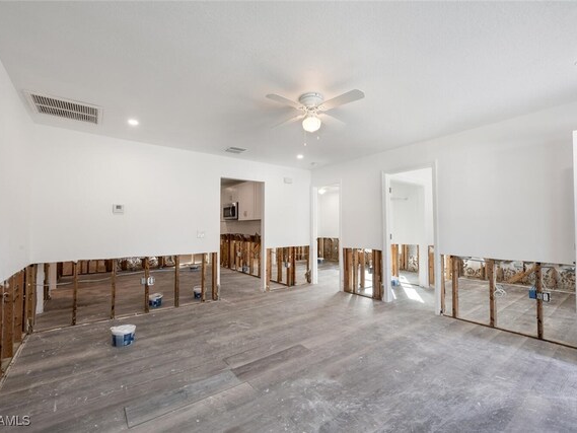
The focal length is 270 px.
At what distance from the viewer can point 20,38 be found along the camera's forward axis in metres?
1.85

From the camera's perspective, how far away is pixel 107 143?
12.9 feet

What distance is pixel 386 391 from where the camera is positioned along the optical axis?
2139 mm

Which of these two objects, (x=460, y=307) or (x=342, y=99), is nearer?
(x=342, y=99)

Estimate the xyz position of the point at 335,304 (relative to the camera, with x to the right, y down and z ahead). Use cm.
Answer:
(79, 150, 454)

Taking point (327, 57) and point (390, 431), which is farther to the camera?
point (327, 57)

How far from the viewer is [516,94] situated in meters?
2.70

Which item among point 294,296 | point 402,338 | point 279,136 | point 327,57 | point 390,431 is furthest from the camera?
point 294,296

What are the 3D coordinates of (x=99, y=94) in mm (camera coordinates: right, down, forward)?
(-1915, -1235, 2670)

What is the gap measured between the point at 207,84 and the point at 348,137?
2.20 meters

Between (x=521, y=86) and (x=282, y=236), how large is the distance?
4.38 metres

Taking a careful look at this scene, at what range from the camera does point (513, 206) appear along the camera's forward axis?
10.8 ft

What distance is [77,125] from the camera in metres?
3.48

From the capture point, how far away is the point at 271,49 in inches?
78.0

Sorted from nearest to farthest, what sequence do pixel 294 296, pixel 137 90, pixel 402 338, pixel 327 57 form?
pixel 327 57 → pixel 137 90 → pixel 402 338 → pixel 294 296

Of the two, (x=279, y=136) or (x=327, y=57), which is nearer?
(x=327, y=57)

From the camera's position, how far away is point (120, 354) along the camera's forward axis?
9.06 ft

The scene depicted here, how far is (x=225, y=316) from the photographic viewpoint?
154 inches

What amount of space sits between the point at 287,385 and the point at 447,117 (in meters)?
3.40

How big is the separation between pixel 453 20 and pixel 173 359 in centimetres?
361

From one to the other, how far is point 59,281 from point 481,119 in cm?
866

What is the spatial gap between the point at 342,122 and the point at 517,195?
90.6 inches

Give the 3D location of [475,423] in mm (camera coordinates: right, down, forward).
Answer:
(1254, 1391, 1807)
